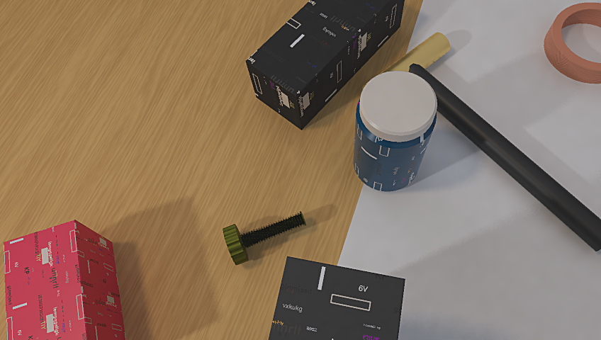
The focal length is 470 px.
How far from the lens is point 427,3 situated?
1.915 ft

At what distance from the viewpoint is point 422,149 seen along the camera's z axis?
409 mm

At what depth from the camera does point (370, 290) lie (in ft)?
0.795

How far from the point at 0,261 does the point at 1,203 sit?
6.6cm

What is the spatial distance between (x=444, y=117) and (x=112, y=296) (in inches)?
15.15

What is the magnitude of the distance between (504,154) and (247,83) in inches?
11.62

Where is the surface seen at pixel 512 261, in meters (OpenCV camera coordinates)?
(0.203, 0.087, 0.446)

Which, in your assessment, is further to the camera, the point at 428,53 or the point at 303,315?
the point at 428,53

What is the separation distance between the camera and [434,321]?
1.407ft

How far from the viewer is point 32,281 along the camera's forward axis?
397 mm

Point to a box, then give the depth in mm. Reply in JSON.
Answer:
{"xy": [319, 54], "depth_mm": 479}

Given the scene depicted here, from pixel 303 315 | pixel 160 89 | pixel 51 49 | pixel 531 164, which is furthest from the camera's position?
pixel 51 49

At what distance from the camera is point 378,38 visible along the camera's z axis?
0.540 m

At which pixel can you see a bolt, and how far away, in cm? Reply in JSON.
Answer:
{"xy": [249, 239], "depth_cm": 45.2}

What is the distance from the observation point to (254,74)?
1.623 feet

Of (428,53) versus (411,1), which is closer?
(428,53)

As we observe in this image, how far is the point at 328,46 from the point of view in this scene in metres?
0.482

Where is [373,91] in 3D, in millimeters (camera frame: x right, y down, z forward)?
(62, -66, 392)

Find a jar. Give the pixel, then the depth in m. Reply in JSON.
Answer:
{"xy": [392, 129], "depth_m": 0.376}

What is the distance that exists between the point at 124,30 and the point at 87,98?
106mm

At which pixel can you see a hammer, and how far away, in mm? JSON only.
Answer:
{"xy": [500, 144], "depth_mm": 469}
